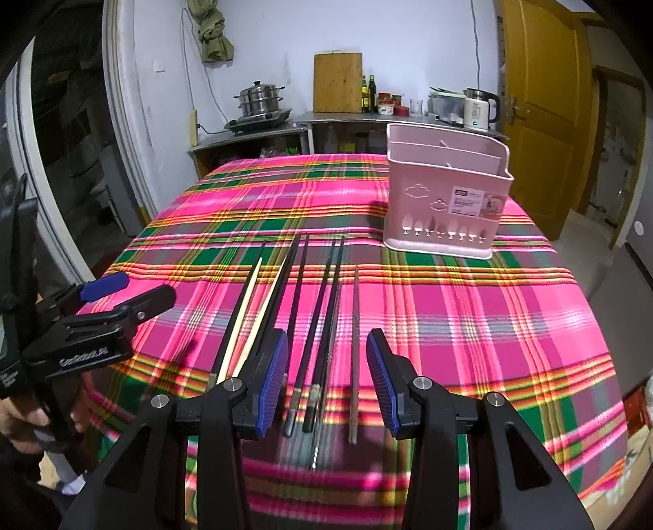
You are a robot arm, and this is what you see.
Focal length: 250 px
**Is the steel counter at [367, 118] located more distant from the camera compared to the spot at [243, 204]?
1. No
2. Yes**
2. Yes

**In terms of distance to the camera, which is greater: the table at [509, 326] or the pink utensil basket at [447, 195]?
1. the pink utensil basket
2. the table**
1. the pink utensil basket

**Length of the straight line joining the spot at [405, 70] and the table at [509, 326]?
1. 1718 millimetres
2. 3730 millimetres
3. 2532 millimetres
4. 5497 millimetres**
1. 1718 millimetres

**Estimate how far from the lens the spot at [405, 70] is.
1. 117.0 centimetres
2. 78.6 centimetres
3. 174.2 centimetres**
1. 117.0 centimetres

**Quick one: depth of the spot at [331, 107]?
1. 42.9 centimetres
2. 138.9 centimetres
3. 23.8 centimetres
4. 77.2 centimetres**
2. 138.9 centimetres

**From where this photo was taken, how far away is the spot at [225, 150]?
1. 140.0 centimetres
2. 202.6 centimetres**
1. 140.0 centimetres

